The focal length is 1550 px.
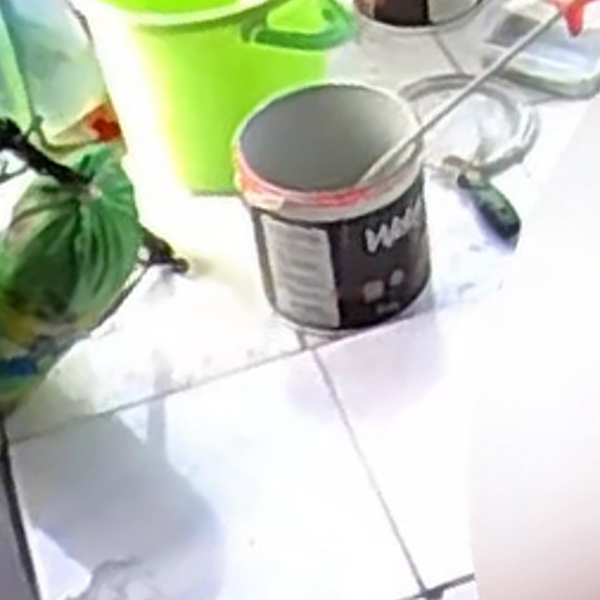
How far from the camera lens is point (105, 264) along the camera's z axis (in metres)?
1.233

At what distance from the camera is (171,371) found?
4.797ft

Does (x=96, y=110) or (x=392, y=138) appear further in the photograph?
(x=96, y=110)

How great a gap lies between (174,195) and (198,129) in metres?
0.087

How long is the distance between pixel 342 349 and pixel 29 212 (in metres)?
0.352

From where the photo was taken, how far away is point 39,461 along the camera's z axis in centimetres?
139.7

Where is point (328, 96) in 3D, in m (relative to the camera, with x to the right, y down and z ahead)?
(0.027, -0.192, 1.452)

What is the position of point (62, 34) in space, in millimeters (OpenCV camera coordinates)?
(-264, -296, 1720)

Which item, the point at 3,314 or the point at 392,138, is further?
the point at 392,138

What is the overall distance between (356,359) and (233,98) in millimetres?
284

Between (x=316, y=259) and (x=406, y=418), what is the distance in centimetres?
17.4

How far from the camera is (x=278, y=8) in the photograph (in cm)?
147.8

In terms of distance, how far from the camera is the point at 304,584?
1.271 m

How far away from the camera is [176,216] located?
1.588m

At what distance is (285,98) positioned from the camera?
1.453 meters

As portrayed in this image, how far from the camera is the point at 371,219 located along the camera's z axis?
1.383 meters

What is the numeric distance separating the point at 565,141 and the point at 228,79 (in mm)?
424

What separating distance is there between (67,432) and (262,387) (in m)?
0.180

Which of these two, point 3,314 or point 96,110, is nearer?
point 3,314

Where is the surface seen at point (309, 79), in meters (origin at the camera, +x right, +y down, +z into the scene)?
(0.009, -0.214, 1.499)

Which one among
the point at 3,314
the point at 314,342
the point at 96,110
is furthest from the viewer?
the point at 96,110

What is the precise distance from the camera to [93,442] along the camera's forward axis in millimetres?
1419

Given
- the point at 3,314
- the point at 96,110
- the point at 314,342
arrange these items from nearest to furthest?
the point at 3,314 < the point at 314,342 < the point at 96,110
